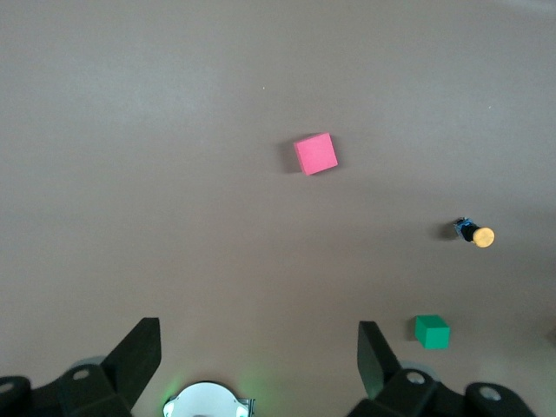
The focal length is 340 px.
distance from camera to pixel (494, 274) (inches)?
Somewhere near 28.5 inches.
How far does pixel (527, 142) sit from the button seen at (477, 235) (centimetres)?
They're about 22.4 centimetres apart.
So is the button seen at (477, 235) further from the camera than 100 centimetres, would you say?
nope
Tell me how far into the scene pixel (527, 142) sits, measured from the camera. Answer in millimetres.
Maybe 661 millimetres.
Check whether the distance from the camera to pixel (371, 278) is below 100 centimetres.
yep
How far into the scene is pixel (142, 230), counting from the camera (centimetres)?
It's 66.7 centimetres away.
